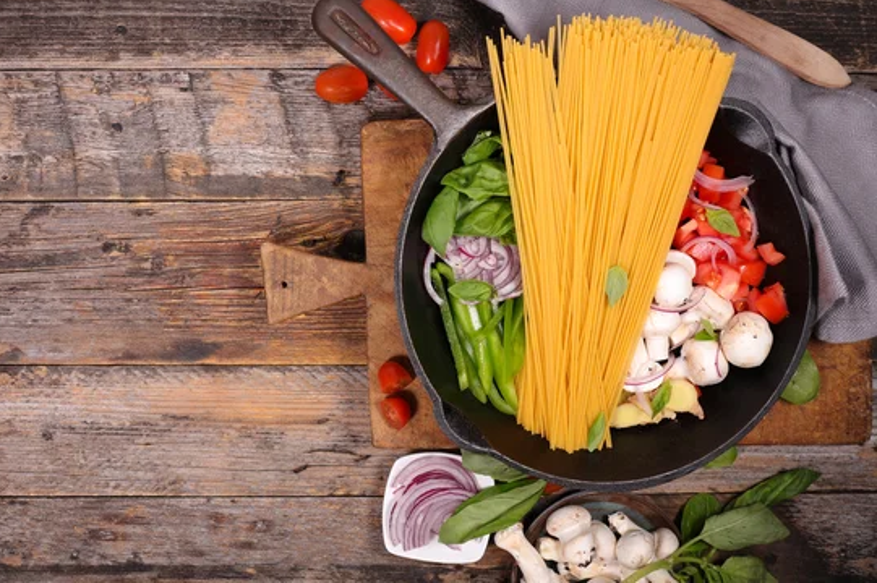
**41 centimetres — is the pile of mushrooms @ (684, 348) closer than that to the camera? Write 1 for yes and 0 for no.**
0

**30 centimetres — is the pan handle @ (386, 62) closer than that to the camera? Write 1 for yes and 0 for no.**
0

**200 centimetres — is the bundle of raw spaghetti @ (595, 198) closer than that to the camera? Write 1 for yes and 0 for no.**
1

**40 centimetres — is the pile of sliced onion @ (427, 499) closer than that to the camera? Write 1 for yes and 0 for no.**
0

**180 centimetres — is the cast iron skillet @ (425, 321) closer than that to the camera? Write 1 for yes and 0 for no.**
1

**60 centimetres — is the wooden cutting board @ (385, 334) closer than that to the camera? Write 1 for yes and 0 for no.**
0

